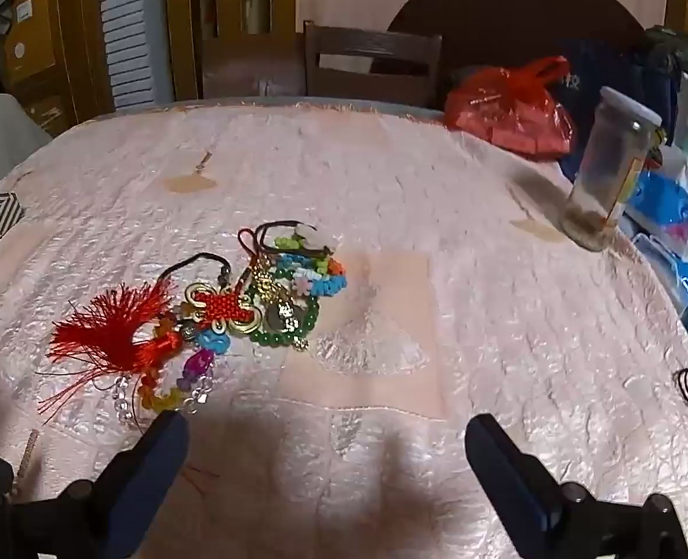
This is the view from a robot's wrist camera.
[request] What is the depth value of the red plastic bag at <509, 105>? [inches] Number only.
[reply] 18.9
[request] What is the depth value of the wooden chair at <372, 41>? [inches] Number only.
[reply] 33.5
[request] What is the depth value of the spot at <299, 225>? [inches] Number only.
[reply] 11.0
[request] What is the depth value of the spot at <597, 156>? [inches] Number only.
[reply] 11.4
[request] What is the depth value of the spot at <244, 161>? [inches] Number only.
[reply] 15.8
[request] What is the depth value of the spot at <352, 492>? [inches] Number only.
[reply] 5.8
